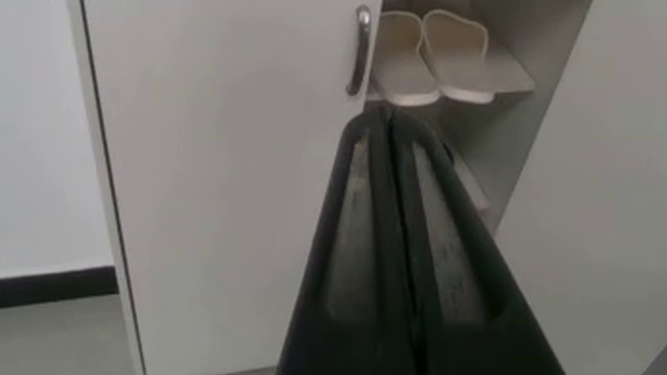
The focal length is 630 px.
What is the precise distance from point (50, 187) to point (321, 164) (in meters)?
0.403

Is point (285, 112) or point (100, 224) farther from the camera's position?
point (100, 224)

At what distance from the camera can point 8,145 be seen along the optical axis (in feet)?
2.299

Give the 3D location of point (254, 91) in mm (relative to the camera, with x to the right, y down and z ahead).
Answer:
(-58, -70, 453)

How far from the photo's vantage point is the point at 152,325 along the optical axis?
617mm

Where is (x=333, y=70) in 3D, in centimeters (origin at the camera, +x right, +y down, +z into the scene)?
(0.0, -8.7, 46.2)

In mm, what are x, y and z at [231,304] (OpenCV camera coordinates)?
(-102, 117, 634)

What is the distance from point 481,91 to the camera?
565 mm

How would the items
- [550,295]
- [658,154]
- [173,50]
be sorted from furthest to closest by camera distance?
1. [550,295]
2. [658,154]
3. [173,50]

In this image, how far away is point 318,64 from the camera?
454 millimetres

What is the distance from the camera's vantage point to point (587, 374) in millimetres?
729

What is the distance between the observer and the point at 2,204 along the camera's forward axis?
75.7cm

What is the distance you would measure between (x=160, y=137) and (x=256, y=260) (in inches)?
7.14

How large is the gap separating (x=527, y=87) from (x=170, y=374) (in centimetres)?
48.3

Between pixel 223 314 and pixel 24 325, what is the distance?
37.9 cm

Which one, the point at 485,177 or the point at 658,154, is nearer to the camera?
the point at 658,154

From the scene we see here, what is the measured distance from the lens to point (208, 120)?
0.459 m

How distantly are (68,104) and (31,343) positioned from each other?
355 millimetres

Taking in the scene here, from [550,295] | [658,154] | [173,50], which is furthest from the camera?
[550,295]

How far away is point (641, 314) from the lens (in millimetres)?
638

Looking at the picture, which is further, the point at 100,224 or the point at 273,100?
the point at 100,224

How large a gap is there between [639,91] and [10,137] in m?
0.640

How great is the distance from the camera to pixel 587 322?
0.685m
